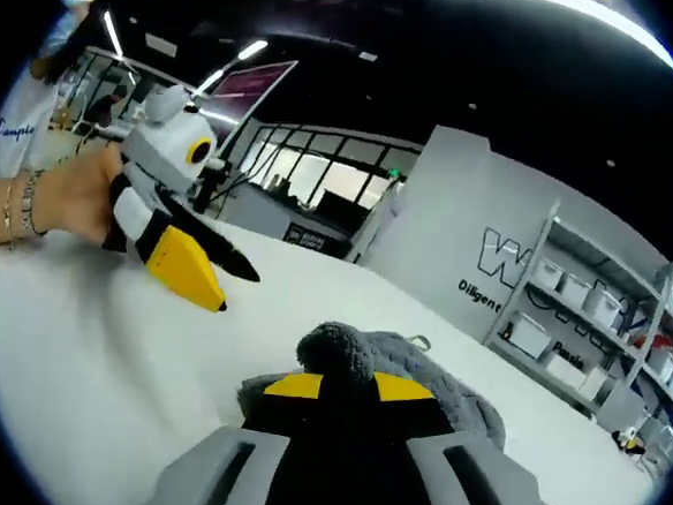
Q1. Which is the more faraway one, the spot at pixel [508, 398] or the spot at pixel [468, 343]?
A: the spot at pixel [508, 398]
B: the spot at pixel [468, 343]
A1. B

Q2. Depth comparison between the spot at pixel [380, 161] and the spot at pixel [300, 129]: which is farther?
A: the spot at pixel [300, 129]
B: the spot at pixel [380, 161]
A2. A

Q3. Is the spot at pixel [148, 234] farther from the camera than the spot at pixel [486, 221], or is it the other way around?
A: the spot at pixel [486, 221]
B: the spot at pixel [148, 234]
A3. A

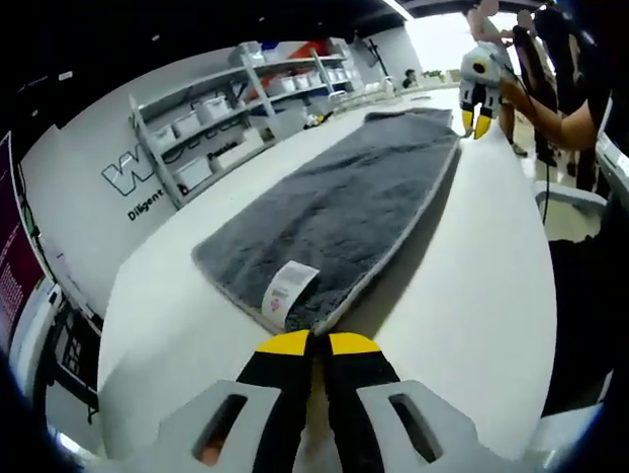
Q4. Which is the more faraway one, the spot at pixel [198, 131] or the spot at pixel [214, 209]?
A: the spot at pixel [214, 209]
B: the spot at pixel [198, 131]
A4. B

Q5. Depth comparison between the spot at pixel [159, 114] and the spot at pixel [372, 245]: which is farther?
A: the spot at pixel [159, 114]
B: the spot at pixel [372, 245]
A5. A

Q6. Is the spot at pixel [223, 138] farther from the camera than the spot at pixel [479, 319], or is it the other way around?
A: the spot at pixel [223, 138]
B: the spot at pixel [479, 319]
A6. A

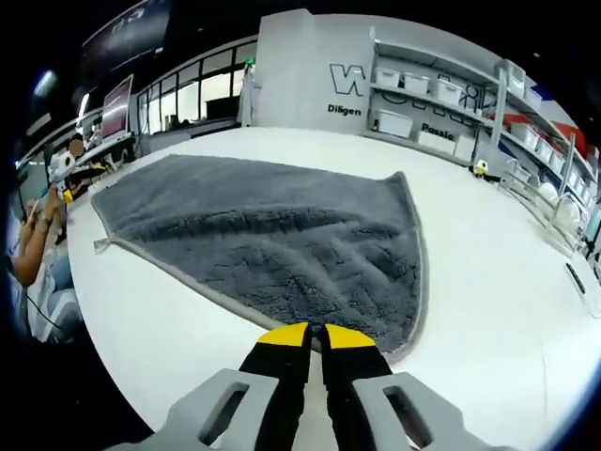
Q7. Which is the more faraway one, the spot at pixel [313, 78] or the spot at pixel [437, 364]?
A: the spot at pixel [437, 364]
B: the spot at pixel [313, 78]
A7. B

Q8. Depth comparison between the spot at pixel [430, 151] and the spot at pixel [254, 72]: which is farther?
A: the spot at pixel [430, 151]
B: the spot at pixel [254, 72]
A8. B

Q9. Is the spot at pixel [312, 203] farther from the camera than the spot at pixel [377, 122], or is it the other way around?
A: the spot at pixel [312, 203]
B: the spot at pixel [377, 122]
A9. B

